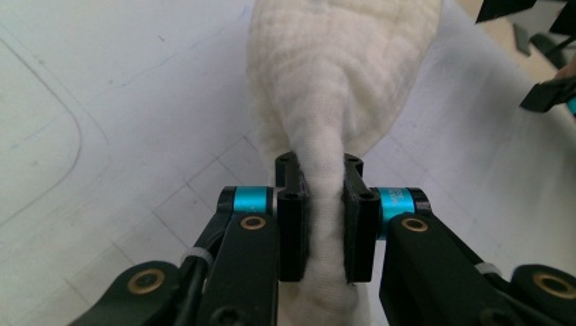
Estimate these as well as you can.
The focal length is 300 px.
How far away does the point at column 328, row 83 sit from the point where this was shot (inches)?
Close to 3.7 in.
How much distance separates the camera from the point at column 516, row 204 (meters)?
It's roughly 0.222 m from the lens.
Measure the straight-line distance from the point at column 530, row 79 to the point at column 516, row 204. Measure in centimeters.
My estimate is 15.5 cm.
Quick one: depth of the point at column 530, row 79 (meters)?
0.296 m from the camera.
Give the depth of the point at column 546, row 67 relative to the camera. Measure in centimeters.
33.4 cm from the camera.
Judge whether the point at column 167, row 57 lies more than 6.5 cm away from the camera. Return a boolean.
true
